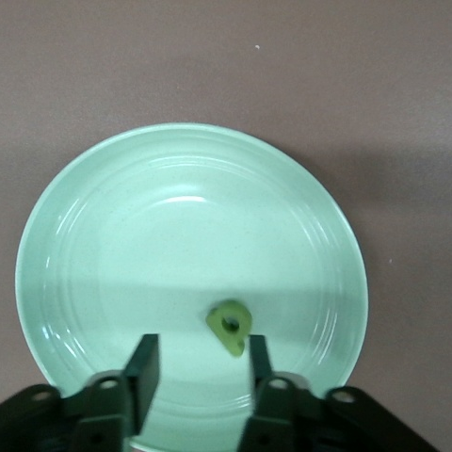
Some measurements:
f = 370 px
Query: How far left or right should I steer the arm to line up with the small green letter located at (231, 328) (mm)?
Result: right 14 millimeters
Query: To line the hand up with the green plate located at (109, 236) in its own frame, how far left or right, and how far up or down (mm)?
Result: left 60 millimeters, then up 53 millimeters
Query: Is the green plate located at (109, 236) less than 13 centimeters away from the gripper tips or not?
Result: yes
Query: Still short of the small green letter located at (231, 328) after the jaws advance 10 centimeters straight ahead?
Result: no
